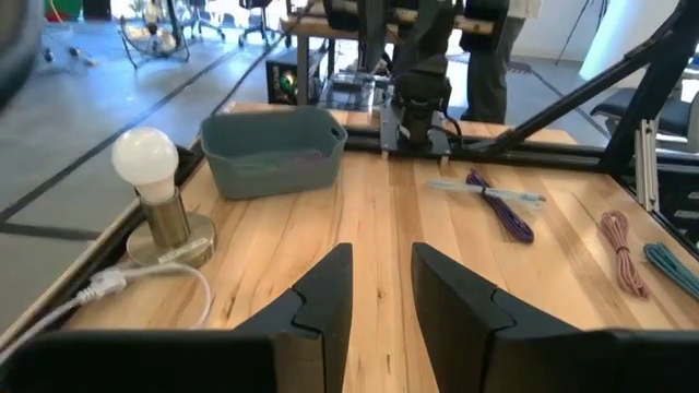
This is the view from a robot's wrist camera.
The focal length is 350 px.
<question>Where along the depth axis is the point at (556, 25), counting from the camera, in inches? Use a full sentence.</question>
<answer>The distance from the camera to the point at (556, 25) is 175.0in.</answer>
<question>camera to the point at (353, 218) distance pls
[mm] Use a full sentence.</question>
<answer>In camera coordinates, the point at (353, 218) has a depth of 500mm.</answer>
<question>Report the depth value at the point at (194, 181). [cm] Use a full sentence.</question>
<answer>In camera coordinates, the point at (194, 181) has a depth of 55.5cm.</answer>
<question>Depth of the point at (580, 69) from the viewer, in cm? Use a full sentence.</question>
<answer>The point at (580, 69) sits 446.5cm from the camera.</answer>
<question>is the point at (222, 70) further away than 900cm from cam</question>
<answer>Nope.</answer>
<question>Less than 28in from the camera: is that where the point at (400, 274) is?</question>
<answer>Yep.</answer>
